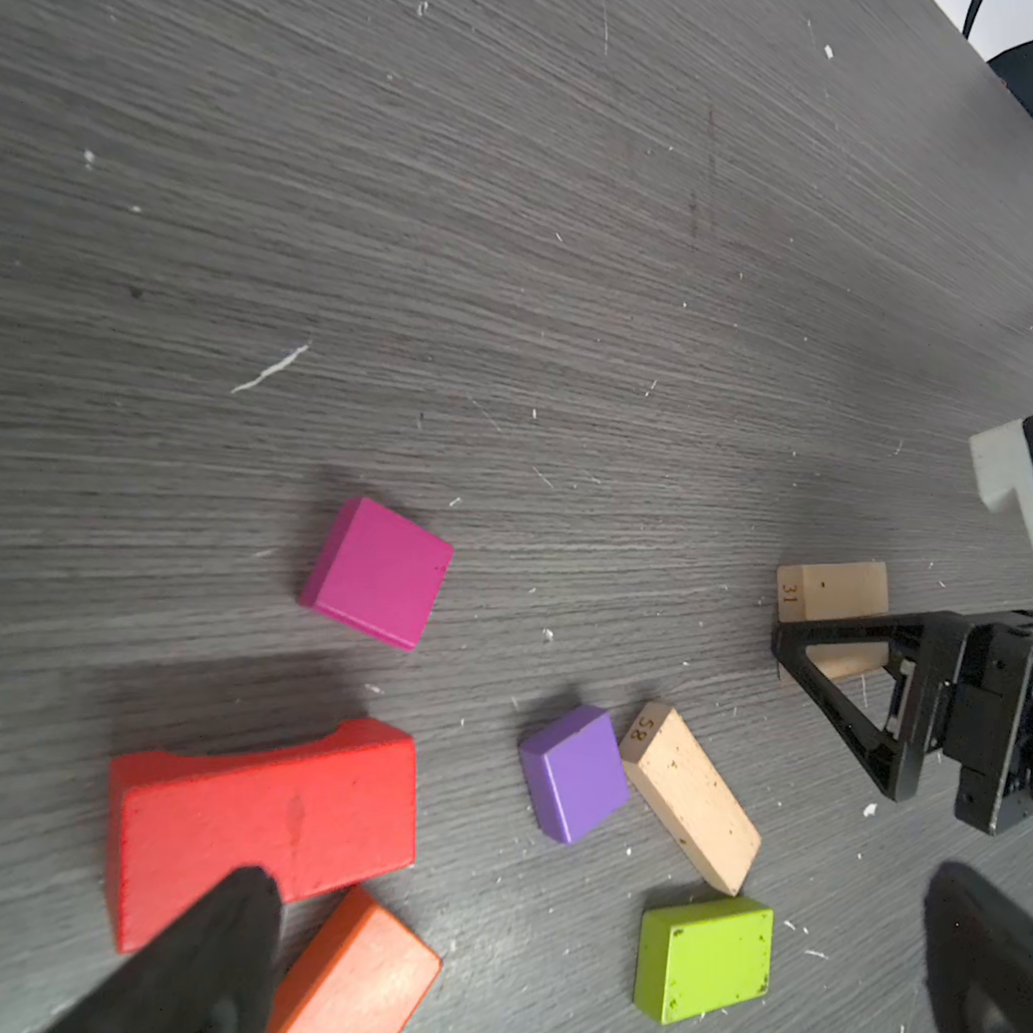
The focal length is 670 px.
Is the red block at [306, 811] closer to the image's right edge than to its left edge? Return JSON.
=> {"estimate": "no"}
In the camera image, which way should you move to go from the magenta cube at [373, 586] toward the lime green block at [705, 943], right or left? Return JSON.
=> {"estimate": "right"}
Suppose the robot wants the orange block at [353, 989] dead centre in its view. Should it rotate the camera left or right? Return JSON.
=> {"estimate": "left"}
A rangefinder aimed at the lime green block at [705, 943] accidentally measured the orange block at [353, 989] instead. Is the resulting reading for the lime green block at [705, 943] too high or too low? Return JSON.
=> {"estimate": "too low"}
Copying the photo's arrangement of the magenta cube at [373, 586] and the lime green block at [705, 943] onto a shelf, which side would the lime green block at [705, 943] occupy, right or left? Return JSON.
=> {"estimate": "right"}
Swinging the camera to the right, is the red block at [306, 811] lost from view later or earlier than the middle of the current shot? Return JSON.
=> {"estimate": "earlier"}
